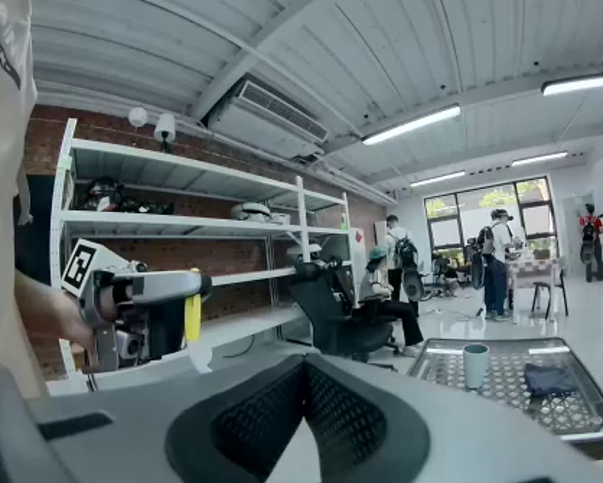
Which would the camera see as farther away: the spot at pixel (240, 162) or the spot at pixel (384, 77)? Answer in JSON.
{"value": "spot at pixel (240, 162)"}
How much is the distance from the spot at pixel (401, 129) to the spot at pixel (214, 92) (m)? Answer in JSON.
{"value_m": 2.04}
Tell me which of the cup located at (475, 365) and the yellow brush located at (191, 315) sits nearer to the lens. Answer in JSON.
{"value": "yellow brush"}
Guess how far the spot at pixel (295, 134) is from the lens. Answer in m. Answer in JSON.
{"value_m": 2.45}
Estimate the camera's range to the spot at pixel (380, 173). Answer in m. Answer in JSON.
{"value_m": 4.61}
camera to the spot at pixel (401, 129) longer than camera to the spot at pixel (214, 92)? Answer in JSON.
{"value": true}
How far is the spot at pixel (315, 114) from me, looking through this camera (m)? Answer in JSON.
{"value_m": 2.57}
